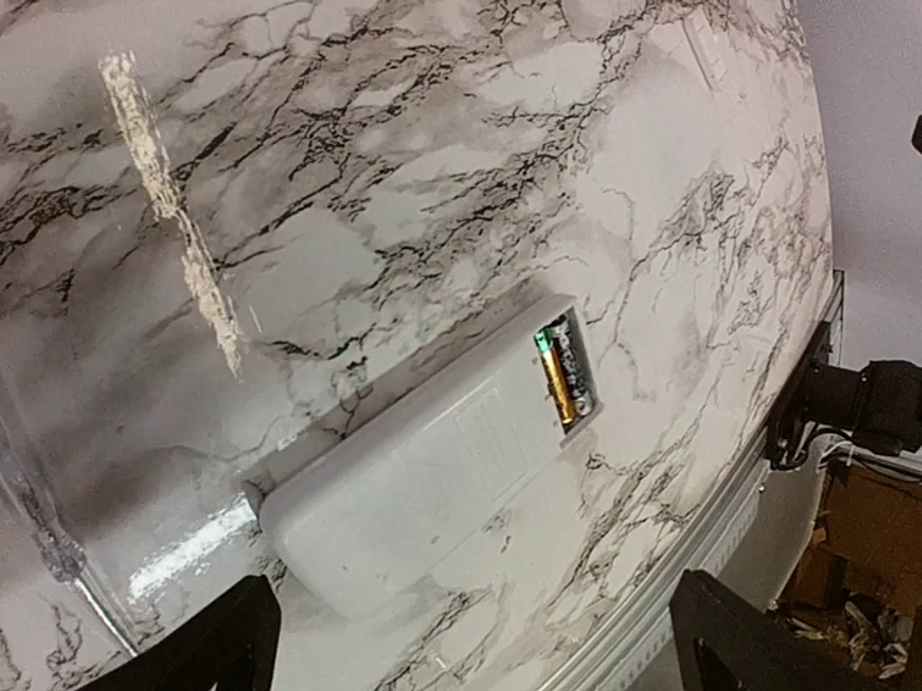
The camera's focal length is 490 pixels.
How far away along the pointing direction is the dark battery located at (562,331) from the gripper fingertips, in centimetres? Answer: Estimated 9.7 cm.
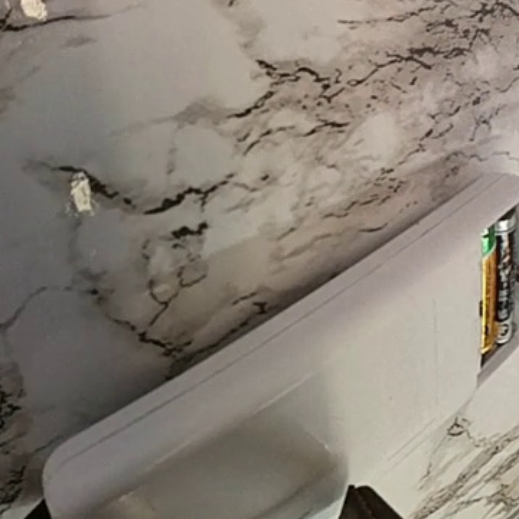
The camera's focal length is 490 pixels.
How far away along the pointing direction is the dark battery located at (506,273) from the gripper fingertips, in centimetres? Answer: Estimated 3.7 cm.
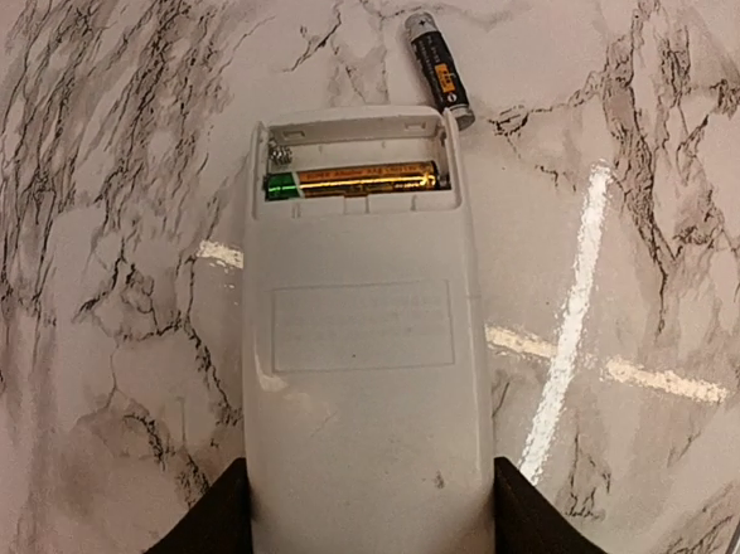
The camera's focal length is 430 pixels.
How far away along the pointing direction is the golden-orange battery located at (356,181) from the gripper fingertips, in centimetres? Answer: Estimated 3.8 cm.
